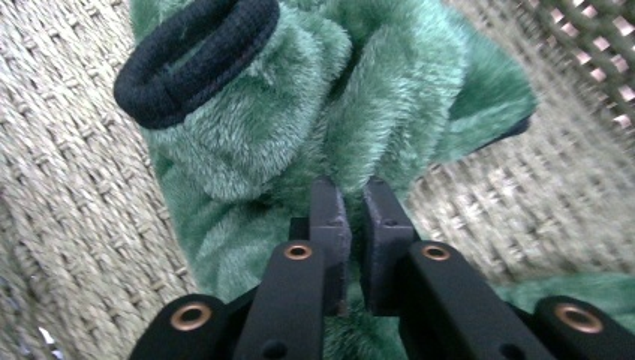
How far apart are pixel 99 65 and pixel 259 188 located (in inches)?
4.33

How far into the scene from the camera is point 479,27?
158 millimetres

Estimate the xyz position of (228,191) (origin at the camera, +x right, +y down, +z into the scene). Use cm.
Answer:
(-3.1, 0.4, 11.1)

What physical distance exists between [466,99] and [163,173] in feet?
0.376

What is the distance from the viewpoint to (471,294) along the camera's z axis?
59 millimetres

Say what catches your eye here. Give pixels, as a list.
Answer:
- black ribbed cuff [198,56]

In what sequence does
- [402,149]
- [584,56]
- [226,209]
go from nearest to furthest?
1. [402,149]
2. [226,209]
3. [584,56]

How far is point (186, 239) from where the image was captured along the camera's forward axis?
125mm

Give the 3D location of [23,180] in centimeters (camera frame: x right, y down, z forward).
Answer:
(-13.2, 0.0, 14.5)

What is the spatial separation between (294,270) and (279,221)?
0.054 m

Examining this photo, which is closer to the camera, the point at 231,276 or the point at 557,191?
the point at 231,276

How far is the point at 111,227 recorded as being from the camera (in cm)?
14.4

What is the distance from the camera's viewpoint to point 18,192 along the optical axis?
14.4 cm

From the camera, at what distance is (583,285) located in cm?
13.6

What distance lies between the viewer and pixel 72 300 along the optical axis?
0.139 metres

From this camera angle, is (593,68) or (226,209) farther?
(593,68)

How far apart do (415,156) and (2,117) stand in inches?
7.21

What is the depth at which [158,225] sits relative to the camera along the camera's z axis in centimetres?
14.4
